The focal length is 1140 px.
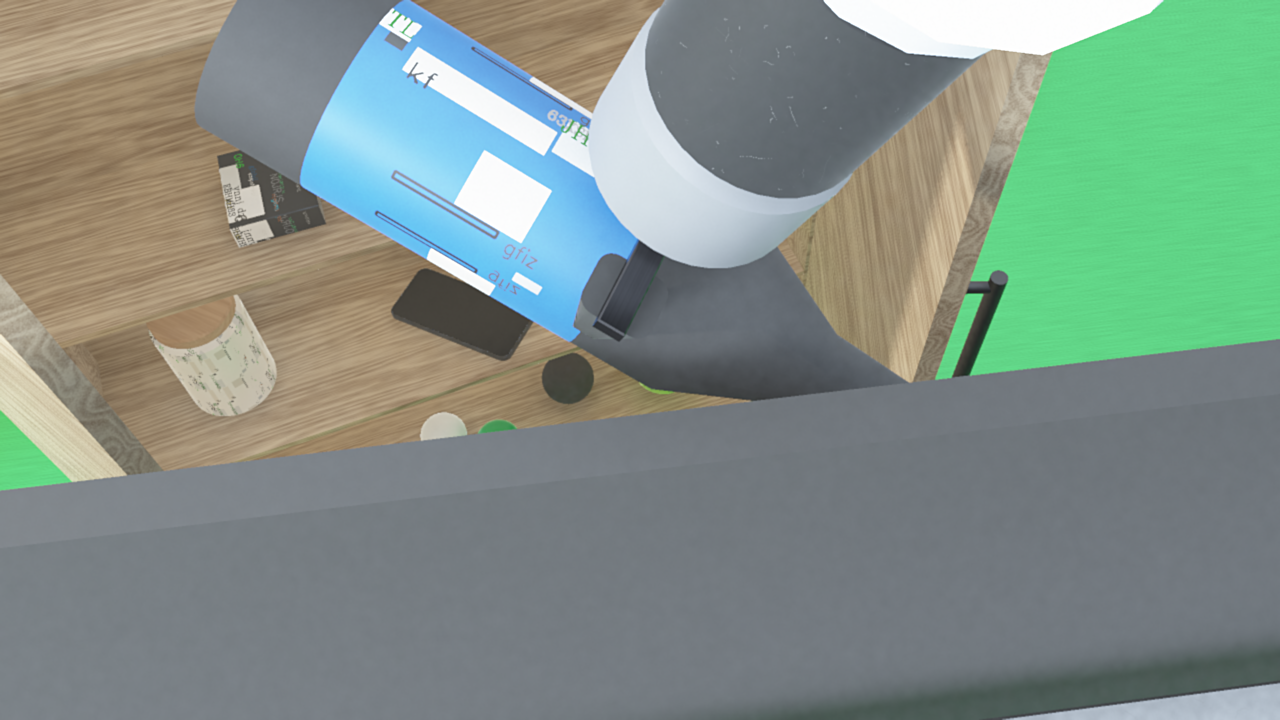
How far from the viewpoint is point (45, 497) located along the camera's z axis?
1.154ft

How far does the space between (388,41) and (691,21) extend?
0.139 metres

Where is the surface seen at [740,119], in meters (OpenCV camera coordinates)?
(0.025, -0.059, 0.278)

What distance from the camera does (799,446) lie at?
35.4 centimetres

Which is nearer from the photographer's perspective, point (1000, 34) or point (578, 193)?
point (1000, 34)

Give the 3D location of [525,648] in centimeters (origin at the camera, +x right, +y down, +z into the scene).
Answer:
(-4.8, 12.0, 47.2)

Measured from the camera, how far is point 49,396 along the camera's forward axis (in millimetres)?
507

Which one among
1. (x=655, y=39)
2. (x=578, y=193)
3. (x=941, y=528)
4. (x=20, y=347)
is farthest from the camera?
(x=20, y=347)

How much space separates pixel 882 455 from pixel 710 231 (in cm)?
9.6

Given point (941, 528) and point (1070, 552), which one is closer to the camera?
point (941, 528)

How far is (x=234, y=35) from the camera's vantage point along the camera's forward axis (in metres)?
0.363

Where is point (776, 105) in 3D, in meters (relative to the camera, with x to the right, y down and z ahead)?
(0.032, -0.060, 0.267)

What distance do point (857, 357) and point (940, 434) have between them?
3.03 inches

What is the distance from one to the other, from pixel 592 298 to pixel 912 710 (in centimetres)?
39.8

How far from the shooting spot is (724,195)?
0.306 meters

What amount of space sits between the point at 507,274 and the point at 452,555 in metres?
0.098

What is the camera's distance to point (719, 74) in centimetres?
27.2

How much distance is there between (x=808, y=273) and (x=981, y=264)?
17.17 inches

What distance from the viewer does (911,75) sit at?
0.250 metres

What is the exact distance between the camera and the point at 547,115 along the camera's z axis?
387 mm

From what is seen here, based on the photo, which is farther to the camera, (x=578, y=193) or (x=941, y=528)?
(x=941, y=528)

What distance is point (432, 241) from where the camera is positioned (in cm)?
39.2

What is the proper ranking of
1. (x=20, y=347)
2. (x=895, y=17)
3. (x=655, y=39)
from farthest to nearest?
(x=20, y=347) > (x=655, y=39) > (x=895, y=17)
